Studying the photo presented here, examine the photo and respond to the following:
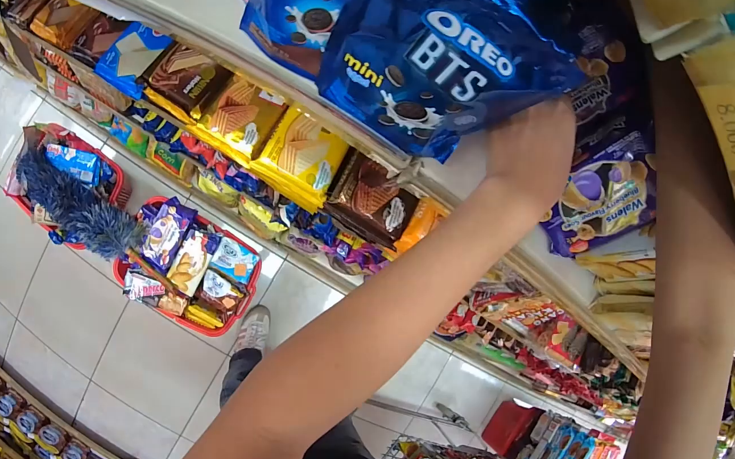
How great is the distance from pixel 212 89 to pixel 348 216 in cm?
25.0

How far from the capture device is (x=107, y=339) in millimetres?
907

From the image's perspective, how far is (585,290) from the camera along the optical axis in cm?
36.1

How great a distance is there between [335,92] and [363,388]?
205 mm

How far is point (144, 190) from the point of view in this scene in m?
0.98

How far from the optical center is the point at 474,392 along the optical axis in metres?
1.41

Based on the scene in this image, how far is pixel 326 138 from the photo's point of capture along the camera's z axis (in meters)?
0.41

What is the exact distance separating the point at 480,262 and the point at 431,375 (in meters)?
1.27

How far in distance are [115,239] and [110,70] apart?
1.613 ft

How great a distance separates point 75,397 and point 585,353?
156.2 centimetres

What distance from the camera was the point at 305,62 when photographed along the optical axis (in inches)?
9.53

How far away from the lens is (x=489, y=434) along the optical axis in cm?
135.1

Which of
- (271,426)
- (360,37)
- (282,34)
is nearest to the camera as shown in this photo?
(271,426)

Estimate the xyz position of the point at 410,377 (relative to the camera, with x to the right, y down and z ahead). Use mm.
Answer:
(193, 604, 1352)

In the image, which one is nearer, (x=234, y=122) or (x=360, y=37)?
(x=360, y=37)

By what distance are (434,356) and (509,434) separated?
52.6 centimetres

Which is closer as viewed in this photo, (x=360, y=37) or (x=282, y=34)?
(x=360, y=37)

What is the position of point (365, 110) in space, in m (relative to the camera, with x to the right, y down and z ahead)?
(0.000, -0.086, 0.245)

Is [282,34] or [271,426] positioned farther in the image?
[282,34]

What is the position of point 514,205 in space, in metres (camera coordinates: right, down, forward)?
(0.101, -0.016, 0.224)

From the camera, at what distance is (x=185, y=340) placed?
0.94 metres

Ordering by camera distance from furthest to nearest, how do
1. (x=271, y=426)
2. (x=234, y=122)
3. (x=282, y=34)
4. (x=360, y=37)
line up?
(x=234, y=122), (x=282, y=34), (x=360, y=37), (x=271, y=426)

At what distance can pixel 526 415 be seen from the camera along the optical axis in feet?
4.13
